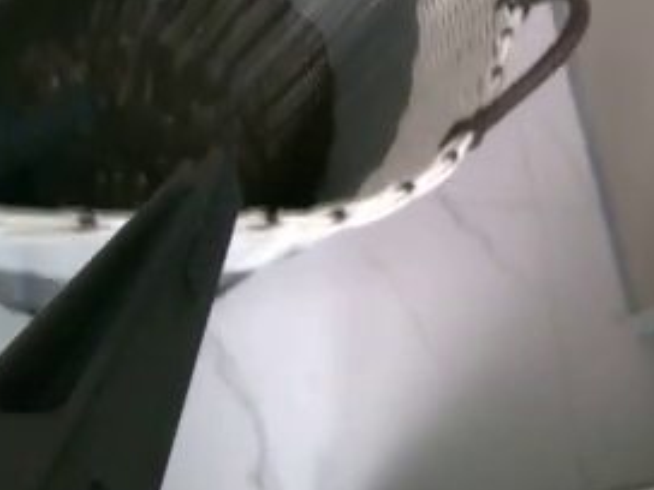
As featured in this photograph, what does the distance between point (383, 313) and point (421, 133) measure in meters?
0.430

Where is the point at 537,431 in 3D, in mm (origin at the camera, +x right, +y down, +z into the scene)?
(273, 241, 991)

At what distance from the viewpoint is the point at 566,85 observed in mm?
1180

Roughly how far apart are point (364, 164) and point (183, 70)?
12.27 inches

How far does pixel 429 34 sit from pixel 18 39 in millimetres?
373

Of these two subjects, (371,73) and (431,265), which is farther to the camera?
(431,265)

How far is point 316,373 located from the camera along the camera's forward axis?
87.0 cm

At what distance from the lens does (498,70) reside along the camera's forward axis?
1.576ft

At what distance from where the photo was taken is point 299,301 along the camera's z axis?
88.0cm

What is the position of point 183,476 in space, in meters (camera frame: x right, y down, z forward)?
(-0.130, 0.218, 0.787)

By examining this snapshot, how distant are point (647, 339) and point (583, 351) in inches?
5.65

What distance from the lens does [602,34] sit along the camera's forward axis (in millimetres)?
1149

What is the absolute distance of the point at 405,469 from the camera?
89.3 centimetres

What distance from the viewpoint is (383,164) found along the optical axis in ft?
1.867

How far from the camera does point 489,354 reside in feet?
3.223

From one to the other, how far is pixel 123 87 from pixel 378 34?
277 millimetres

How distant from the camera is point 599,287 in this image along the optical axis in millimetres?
1104

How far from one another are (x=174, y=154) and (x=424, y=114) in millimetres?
351

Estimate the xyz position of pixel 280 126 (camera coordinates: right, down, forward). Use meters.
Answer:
(-0.046, -0.126, 0.839)
